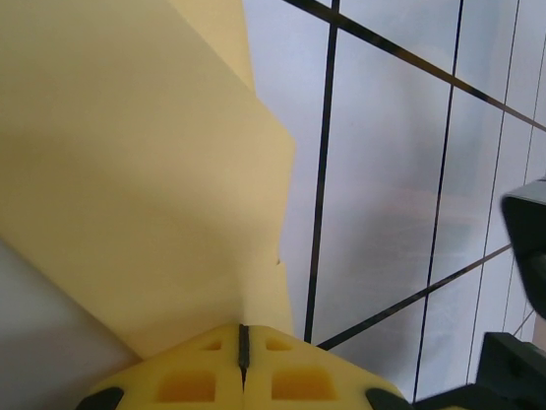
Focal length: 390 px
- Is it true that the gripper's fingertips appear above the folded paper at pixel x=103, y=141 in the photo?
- no
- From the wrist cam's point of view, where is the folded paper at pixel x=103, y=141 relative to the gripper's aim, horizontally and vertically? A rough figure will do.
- left: 1 in, then up: 2 in
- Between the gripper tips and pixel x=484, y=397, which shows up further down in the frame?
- pixel x=484, y=397
